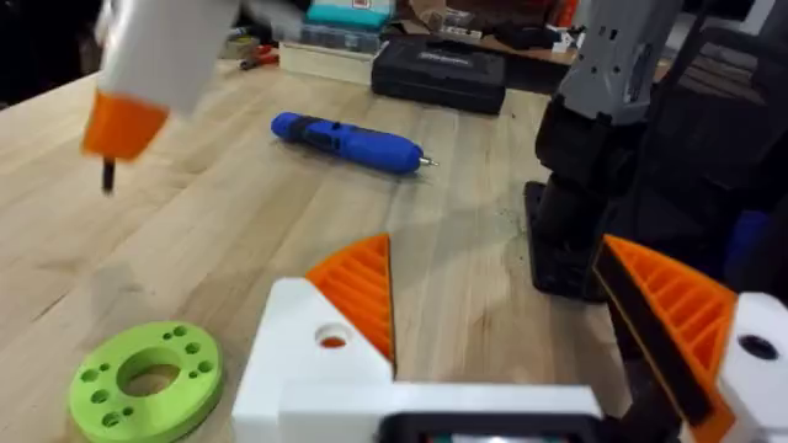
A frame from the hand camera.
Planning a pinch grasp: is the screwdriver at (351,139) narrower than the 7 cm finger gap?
Yes

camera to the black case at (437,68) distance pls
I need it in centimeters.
78.5

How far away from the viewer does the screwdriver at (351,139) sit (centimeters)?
56.2

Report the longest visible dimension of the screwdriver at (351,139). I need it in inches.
8.6

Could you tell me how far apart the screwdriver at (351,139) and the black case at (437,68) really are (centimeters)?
30.8

